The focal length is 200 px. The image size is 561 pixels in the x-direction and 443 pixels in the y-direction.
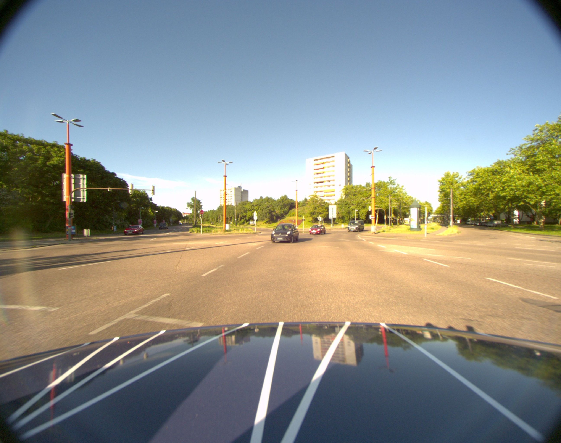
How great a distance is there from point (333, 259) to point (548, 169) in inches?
1527

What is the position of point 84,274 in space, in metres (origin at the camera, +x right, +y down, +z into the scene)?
(-6.79, 1.75, 6.78)

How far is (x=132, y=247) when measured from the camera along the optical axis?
47.3 feet

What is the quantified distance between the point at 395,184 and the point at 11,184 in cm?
7002

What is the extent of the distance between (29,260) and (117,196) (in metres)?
32.4

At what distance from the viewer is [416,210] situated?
33393 mm

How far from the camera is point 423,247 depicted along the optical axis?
49.7 ft

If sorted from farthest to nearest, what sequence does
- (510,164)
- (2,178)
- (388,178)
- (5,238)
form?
(388,178), (510,164), (2,178), (5,238)

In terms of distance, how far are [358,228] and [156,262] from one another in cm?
3461

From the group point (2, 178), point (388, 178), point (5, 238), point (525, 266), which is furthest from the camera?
point (388, 178)

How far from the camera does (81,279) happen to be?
6.17m

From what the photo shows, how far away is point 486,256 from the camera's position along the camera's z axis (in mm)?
11175

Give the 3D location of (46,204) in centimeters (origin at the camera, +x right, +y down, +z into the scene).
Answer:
(-3031, -241, 2542)

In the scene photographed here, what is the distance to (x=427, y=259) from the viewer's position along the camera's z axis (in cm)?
982

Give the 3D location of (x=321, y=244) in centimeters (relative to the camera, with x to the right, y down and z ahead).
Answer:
(339, 174, 1676)

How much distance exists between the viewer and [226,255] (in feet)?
32.8

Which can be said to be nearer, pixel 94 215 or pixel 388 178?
pixel 94 215

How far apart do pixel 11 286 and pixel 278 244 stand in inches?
476

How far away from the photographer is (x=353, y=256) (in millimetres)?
10521

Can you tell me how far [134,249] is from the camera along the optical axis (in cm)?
1318

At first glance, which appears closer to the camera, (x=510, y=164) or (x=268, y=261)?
(x=268, y=261)

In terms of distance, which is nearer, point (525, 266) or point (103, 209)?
point (525, 266)

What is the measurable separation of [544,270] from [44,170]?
4316 centimetres
